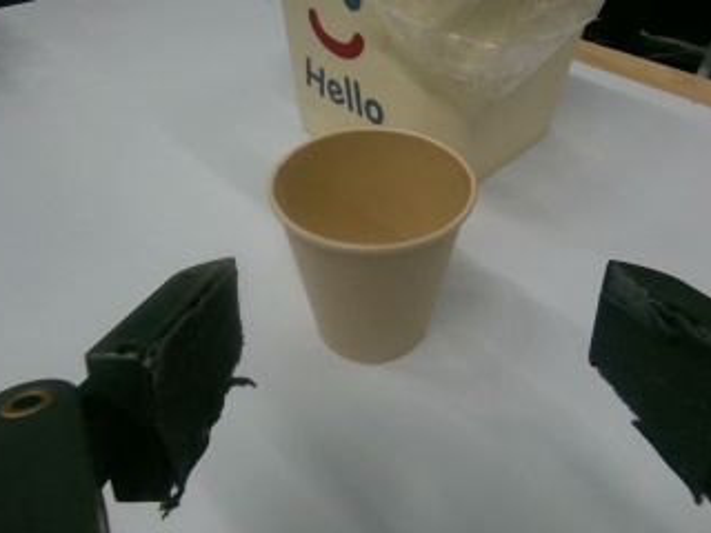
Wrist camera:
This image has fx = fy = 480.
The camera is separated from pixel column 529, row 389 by 20.7 cm.
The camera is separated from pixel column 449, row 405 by 20.3 cm.
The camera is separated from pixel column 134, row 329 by 7.0 cm.
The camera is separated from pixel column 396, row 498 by 17.8 cm.
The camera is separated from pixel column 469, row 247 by 26.6 cm.
